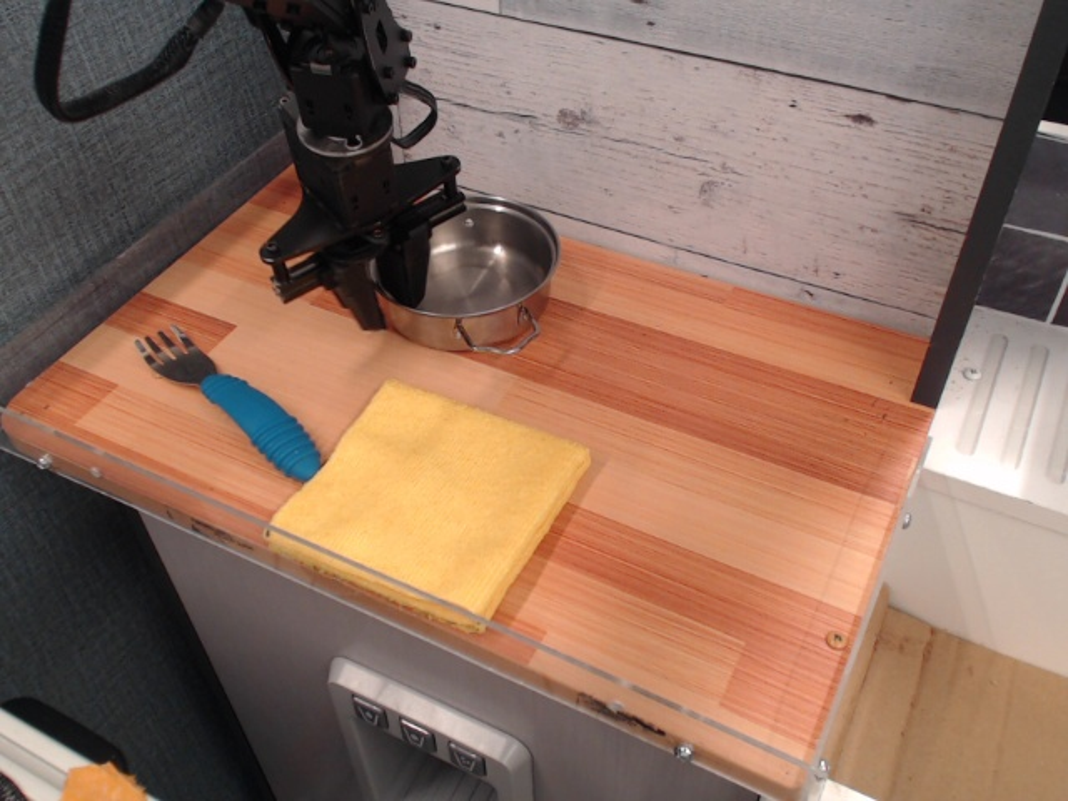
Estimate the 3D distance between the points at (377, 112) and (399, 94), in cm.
1.2
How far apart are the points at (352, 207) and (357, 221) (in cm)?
0.8
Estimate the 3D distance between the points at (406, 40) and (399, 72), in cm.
1.4
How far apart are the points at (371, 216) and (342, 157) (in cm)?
4.2
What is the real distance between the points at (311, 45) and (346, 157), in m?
0.044
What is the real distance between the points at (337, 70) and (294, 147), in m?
0.070
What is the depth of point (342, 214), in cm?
44.4
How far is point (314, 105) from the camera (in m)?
0.405
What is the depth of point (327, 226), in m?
0.452
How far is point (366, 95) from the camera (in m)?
0.402
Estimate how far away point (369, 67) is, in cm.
40.1
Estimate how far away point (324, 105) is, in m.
0.404
